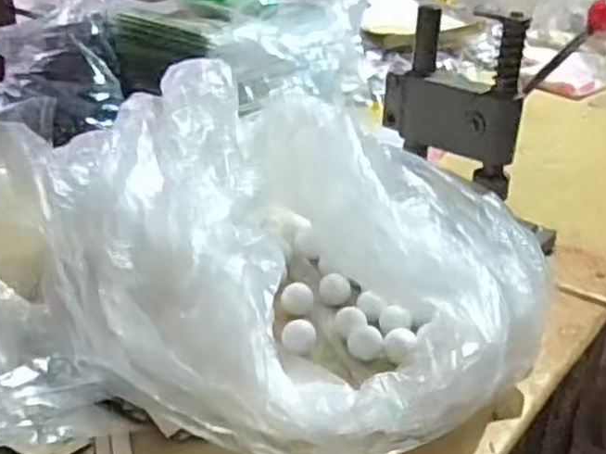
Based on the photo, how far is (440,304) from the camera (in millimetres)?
610

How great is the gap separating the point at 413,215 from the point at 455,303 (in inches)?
4.32

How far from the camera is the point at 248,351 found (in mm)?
562

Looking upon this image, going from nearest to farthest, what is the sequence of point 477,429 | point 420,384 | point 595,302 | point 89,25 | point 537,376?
point 420,384 → point 477,429 → point 537,376 → point 595,302 → point 89,25

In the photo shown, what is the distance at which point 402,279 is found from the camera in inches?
25.43

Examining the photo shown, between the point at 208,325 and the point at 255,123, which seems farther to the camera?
the point at 255,123

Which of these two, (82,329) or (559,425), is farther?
(559,425)

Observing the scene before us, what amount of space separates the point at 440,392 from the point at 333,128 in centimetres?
32.5

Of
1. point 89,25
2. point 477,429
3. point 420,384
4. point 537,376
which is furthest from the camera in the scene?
point 89,25

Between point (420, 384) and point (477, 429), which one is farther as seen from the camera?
point (477, 429)

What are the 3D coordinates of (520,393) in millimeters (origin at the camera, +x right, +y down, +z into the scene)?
(207, 158, 656)

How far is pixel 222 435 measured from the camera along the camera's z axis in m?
0.532

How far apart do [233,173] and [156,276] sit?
5.50 inches

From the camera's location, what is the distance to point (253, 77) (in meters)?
1.137

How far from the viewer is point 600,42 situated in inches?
70.43

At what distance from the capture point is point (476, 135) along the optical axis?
2.681 ft

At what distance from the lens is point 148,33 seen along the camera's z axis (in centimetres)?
117.5

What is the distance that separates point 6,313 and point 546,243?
628 millimetres

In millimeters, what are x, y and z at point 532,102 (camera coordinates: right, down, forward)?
(514, -280, 1532)

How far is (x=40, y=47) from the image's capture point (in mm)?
1230

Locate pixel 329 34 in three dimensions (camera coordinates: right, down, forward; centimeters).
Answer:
(4.6, -32.9, 119.6)

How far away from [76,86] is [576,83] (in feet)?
3.546
